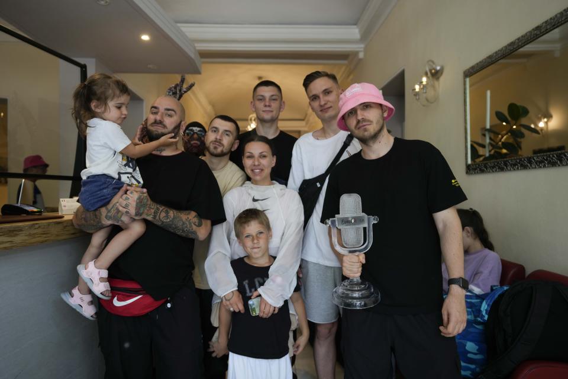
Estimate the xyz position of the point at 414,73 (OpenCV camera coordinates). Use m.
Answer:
(1.57, -1.39, 4.51)

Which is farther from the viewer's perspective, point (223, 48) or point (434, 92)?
point (223, 48)

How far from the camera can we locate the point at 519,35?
2582mm

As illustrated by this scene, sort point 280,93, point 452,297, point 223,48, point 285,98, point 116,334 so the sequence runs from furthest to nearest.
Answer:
point 285,98, point 223,48, point 280,93, point 116,334, point 452,297

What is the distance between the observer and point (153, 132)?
81.5 inches

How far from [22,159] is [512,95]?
3685mm

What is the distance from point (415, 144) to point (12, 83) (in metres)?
3.10

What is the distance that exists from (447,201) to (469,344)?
1.01 metres

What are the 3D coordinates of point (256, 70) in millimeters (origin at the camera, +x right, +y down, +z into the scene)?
(-670, -2903, 9125)

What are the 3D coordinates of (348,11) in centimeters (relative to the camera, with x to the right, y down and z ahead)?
(98, -272, 574)

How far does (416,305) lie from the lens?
1596 mm

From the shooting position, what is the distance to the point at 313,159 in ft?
7.79

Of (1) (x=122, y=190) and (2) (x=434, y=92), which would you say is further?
(2) (x=434, y=92)

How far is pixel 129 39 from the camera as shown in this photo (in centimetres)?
449

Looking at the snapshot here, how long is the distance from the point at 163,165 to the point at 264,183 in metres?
0.61

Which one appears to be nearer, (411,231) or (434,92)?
(411,231)

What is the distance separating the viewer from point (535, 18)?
2.42 meters

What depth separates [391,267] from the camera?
5.37 feet

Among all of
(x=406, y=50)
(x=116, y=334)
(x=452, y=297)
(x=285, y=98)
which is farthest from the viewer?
(x=285, y=98)

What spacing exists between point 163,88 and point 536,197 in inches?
276

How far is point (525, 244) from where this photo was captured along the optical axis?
101 inches

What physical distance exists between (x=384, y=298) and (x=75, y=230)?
157cm

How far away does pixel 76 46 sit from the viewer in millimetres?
4621
